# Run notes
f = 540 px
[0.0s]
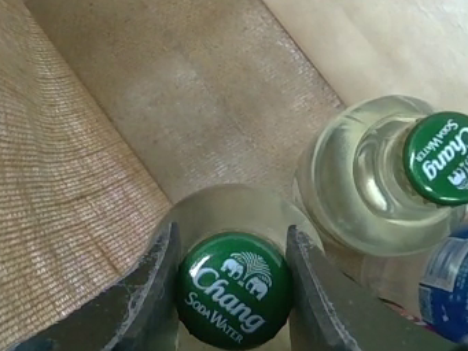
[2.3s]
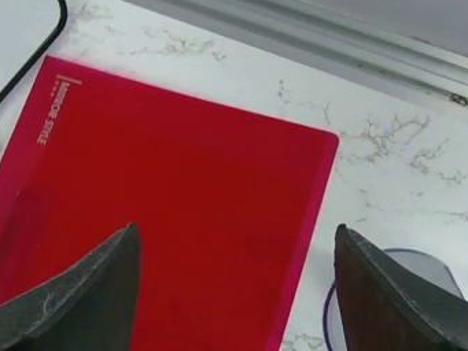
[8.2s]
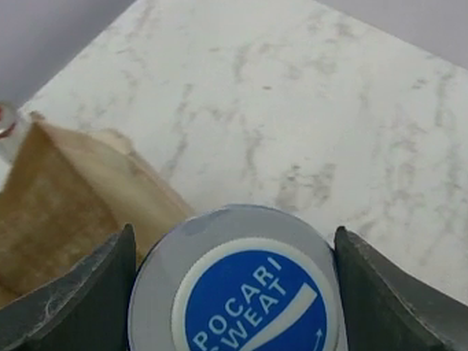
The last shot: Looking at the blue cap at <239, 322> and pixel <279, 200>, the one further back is pixel <279, 200>.
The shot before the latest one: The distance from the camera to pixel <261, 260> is 381 millimetres.
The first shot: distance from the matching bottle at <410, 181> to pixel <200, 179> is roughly 179 millimetres
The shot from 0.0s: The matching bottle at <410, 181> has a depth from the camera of 150 millimetres.
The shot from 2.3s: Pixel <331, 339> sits 362 millimetres from the camera.
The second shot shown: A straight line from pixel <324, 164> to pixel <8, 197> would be 242 millimetres long.
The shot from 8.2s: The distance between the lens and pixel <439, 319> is 84 millimetres.
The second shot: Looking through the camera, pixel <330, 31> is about 426 millimetres away.
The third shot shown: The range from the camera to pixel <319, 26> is 782 millimetres.
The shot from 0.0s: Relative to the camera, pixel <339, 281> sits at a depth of 104 millimetres.
